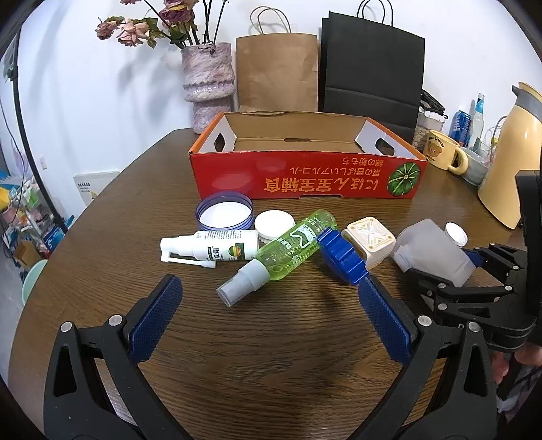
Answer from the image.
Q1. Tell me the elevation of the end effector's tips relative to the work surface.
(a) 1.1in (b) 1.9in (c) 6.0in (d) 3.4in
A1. (b) 1.9in

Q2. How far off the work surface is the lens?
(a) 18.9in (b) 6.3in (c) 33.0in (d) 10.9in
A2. (b) 6.3in

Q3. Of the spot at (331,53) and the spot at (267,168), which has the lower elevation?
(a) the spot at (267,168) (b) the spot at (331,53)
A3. (a) the spot at (267,168)

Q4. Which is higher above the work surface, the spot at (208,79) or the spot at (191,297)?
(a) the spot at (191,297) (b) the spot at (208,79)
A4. (b) the spot at (208,79)

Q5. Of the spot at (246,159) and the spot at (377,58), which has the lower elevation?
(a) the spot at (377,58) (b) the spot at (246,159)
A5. (b) the spot at (246,159)

